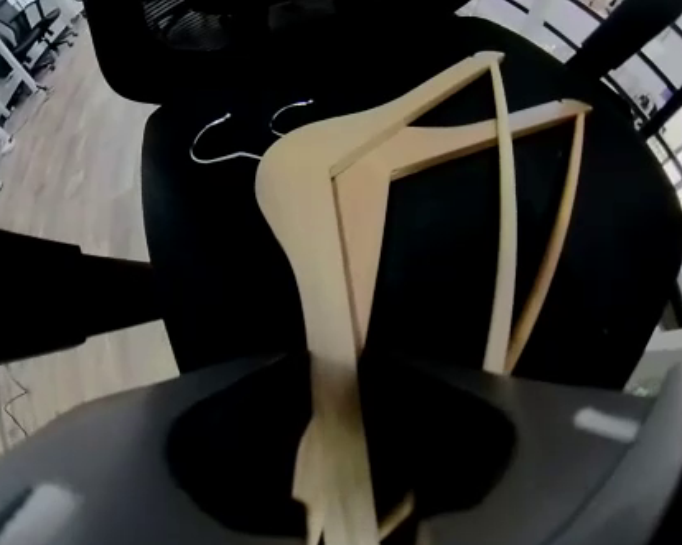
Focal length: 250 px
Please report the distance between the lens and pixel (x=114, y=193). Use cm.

About 68.6cm

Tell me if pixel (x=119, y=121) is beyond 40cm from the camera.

Yes

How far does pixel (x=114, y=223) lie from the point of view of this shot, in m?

About 0.661m

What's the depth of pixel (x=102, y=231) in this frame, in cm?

About 65.7cm

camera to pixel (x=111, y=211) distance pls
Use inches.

About 26.4in

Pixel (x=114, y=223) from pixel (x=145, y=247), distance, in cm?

About 19.4cm

